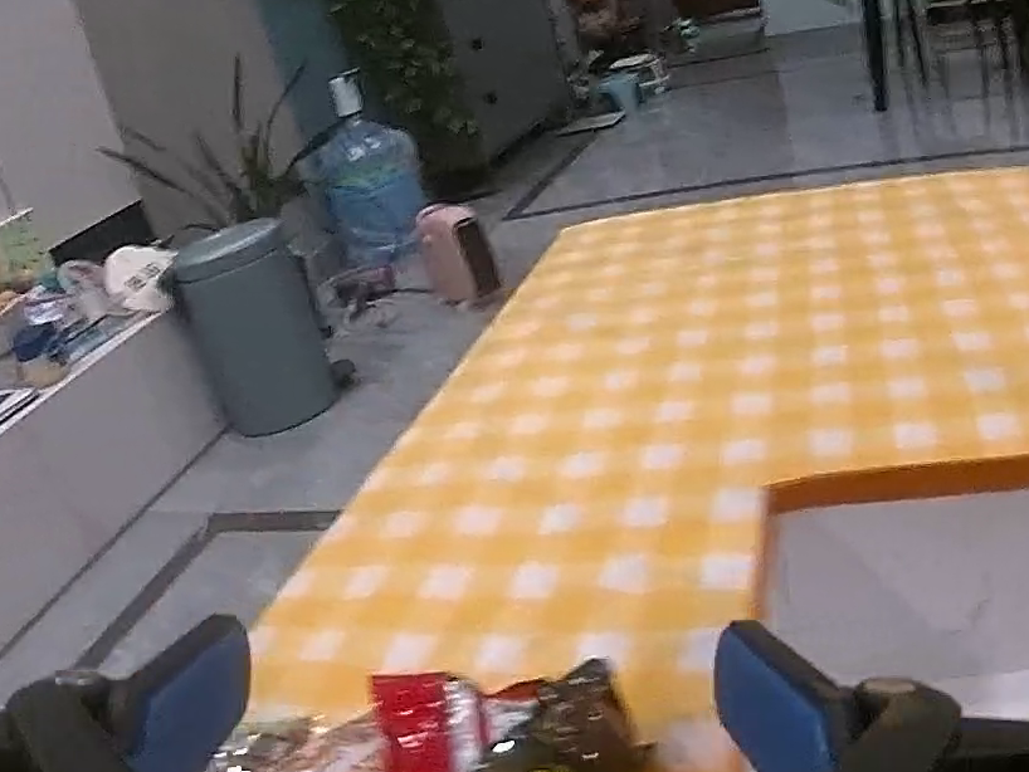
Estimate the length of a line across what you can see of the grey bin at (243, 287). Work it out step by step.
Actual size ~ 24.9 cm
Edge pixels: (199, 352), (314, 305)
Apparent size = sqrt((314 - 199)**2 + (352 - 305)**2) = 124 px
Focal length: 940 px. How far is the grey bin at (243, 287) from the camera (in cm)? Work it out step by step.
Depth = focal length * actual size / apparent size = 940 * 24.9 / 124 = 188.8 cm
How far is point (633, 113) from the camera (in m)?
3.917
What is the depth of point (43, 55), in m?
1.825
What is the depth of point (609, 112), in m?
4.020
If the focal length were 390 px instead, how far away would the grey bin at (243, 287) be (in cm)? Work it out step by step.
Depth = focal length * actual size / apparent size = 390 * 24.9 / 124 = 78.3 cm
